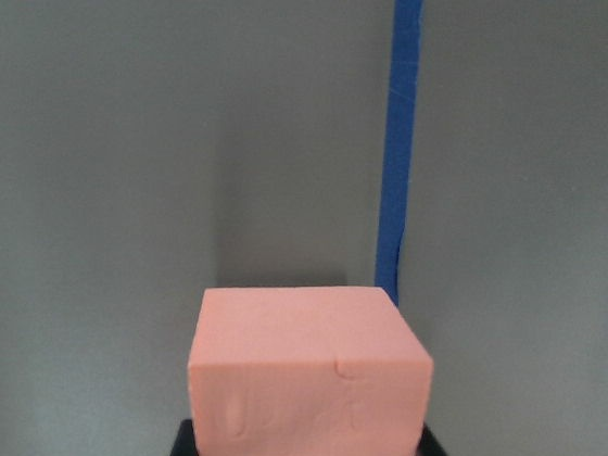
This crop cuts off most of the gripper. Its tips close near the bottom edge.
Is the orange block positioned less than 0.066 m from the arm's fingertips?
yes

